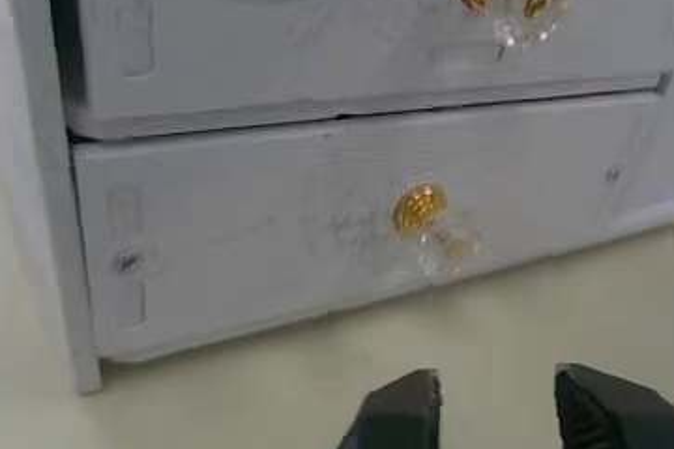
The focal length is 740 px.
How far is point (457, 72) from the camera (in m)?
0.152
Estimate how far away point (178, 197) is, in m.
0.135
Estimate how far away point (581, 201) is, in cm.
21.0
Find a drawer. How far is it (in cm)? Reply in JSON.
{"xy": [218, 232], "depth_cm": 14.5}
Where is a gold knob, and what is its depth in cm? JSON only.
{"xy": [422, 204], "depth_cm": 17.3}
